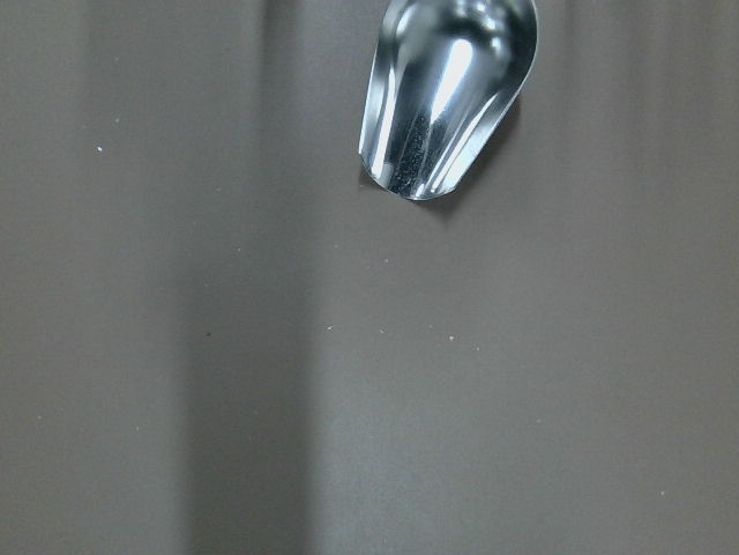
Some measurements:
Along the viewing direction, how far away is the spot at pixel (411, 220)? 0.365 m
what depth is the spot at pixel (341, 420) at 0.366 m
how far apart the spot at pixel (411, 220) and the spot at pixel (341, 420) 0.145 m
